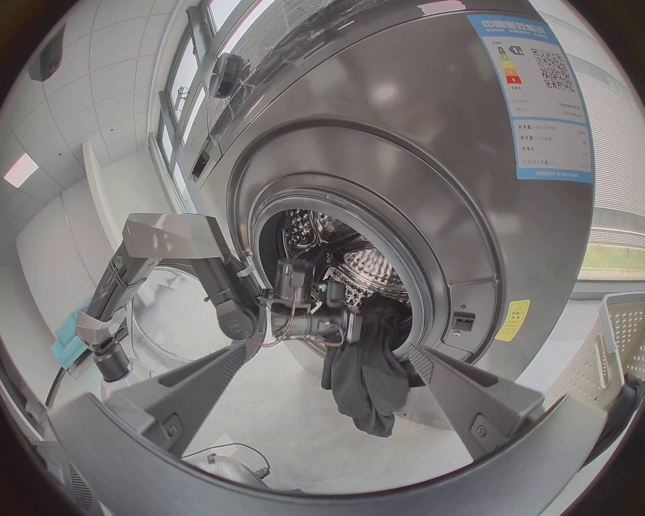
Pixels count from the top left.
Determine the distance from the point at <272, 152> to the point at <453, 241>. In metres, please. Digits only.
0.196
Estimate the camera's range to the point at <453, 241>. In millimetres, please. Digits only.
115
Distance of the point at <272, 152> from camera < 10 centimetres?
No
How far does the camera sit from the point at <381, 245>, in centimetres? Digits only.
15.7
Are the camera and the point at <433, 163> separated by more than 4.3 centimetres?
Yes
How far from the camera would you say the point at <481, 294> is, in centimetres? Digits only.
11.6
